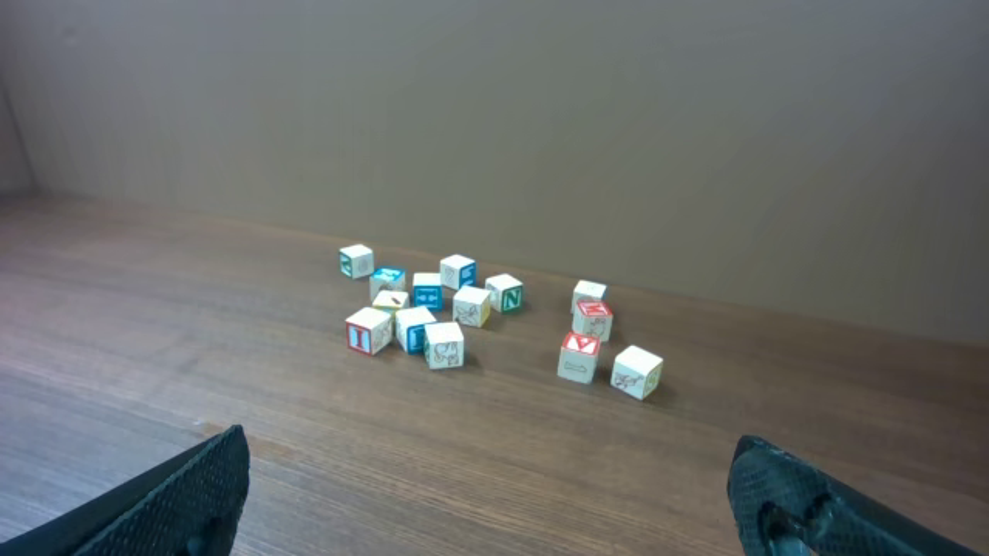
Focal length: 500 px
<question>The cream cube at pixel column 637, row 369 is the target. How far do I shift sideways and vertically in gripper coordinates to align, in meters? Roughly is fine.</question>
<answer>The sideways and vertical offset from the gripper's axis to the cream cube at pixel column 637, row 369 is 0.12 meters right and 0.17 meters down.</answer>
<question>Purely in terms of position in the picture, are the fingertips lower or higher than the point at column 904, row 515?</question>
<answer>In the picture, the fingertips appear higher than the point at column 904, row 515.</answer>
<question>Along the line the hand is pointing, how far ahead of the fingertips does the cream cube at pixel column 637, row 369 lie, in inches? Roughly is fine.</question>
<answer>Around 11 inches forward.</answer>
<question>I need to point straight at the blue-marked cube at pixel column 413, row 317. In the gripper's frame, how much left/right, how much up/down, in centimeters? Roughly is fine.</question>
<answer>The gripper should go 7 centimeters left and 16 centimeters down.</answer>
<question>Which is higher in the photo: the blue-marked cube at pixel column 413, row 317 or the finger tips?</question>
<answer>In the photo, the blue-marked cube at pixel column 413, row 317 appears higher than the finger tips.</answer>
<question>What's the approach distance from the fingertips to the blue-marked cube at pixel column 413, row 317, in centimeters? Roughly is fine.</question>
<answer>Looks like 34 centimeters.</answer>
